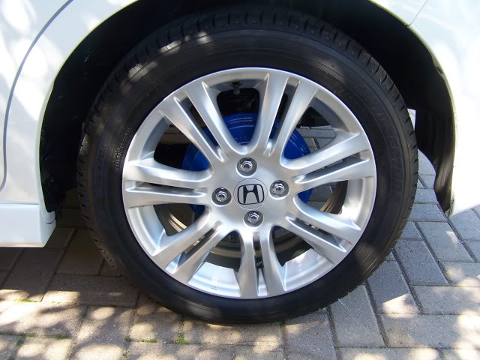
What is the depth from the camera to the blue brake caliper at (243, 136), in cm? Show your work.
Edges: (185, 152), (310, 152)
Real size across the view ≈ 22.9 cm
Size in pixels = 310 − 185 = 125 px
Focal length ≈ 530 px
Distance = focal length × real size ÷ size in pixels = 530 × 22.9 ÷ 125 = 97.1 cm
